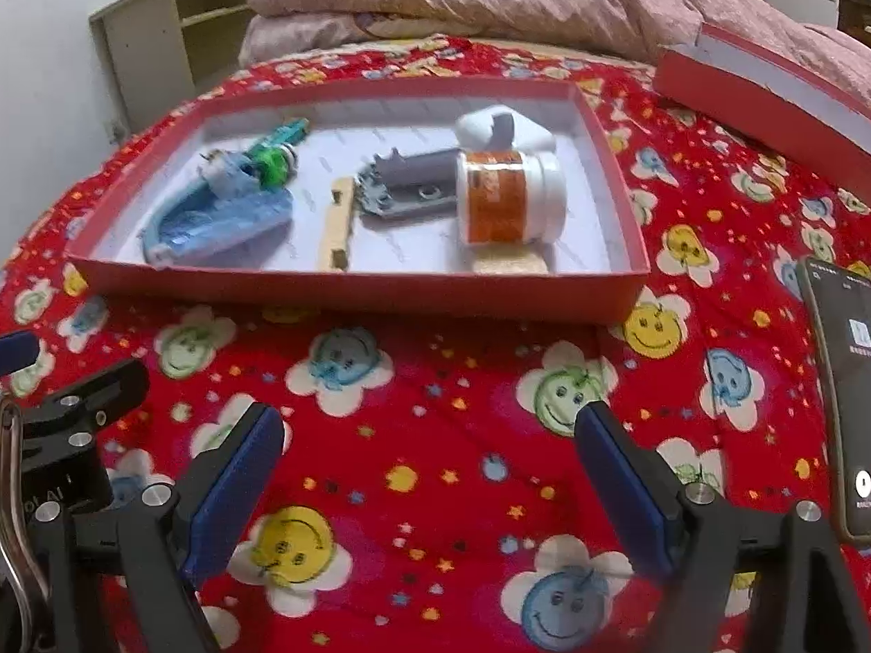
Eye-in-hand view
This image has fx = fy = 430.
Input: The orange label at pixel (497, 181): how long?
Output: Estimated 0.037 m.
